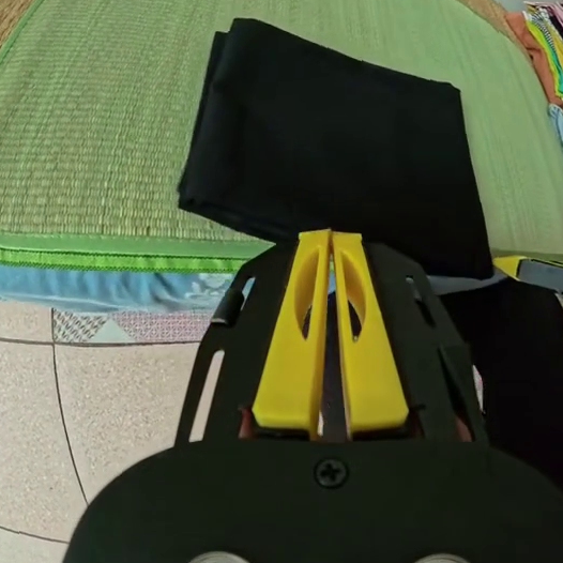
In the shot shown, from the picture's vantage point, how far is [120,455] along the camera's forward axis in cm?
104.2

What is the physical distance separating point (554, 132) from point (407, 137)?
1.017 metres

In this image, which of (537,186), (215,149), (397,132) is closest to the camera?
(215,149)

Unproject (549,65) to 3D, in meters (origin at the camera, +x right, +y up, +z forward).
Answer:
(1.230, 0.998, 0.789)

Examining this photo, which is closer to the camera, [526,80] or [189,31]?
[189,31]

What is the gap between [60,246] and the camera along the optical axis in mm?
310

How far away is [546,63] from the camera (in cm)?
80.0

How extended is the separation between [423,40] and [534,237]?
625 millimetres

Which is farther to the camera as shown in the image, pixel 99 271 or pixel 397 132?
pixel 397 132

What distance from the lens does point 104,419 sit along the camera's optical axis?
3.420ft

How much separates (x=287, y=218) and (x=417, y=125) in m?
0.362

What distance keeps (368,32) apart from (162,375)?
1.288 metres

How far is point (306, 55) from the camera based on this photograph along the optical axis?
39.4cm

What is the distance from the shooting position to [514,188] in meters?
0.609

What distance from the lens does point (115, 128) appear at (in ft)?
1.127

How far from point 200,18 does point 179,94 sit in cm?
18.4

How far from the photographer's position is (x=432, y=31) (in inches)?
23.27

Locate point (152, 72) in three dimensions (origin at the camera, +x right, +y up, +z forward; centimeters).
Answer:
(-20.7, 30.2, 36.5)

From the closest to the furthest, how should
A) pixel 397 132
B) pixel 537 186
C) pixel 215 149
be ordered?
pixel 215 149, pixel 397 132, pixel 537 186

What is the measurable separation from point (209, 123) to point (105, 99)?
176 mm

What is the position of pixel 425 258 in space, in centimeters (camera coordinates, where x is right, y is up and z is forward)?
(21.9, 3.3, 42.4)

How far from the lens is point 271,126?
36.4cm

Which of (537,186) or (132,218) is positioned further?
(537,186)
